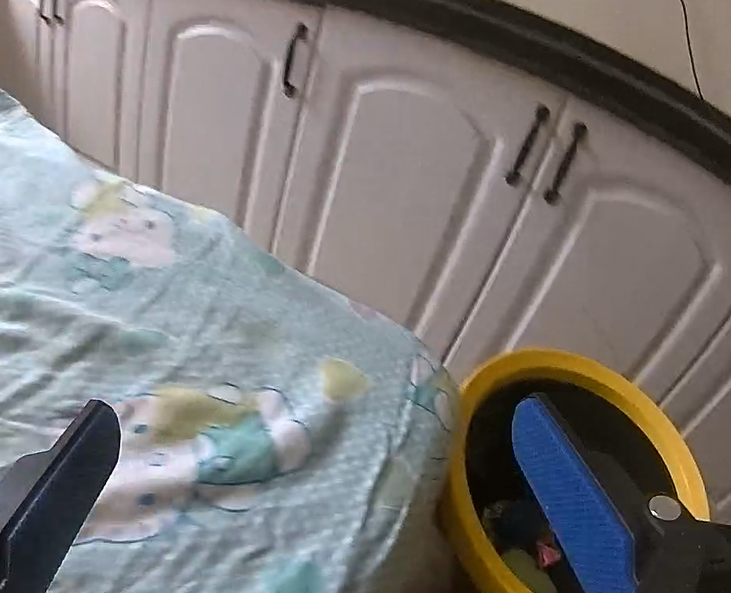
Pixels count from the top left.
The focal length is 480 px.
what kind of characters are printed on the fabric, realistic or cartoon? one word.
cartoon

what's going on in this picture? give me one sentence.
a gripper with two fingers is over a surface covered in pale blue-green cartoon fabric, next to a yellow-rimmed bin and a row of white cabinets.

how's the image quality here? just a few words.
a bit soft and blurry

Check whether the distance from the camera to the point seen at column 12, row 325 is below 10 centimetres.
No

